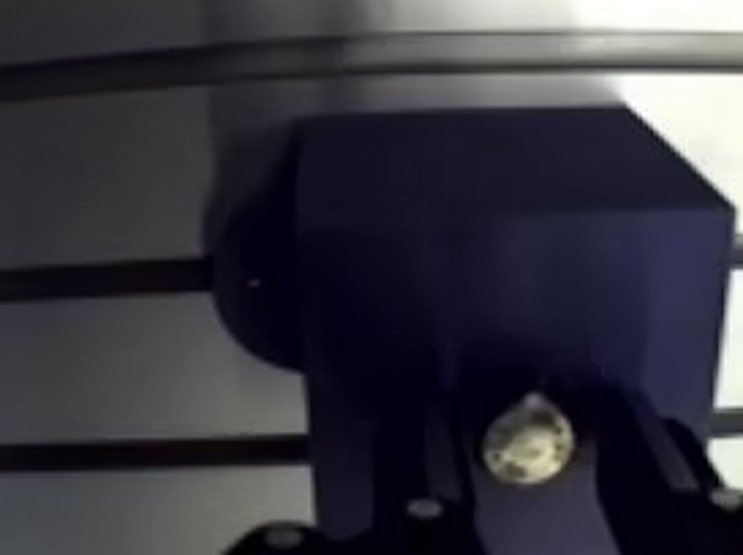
Looking at the picture, what's the actual width of the bolt located at (529, 439)? In inches, please. Answer in a sentence.

The estimated width of the bolt located at (529, 439) is 0.6 inches.

distance camera the dark blue cube-shaped block
In inches, please. Answer in a sentence.

The camera is separated from the dark blue cube-shaped block by 6.6 inches.

How far is the bolt located at (529, 439) located from the dark blue cube-shaped block located at (515, 235)? In inches, please. Answer in a sentence.

The 3D distance between the bolt located at (529, 439) and the dark blue cube-shaped block located at (515, 235) comes to 1.4 inches.

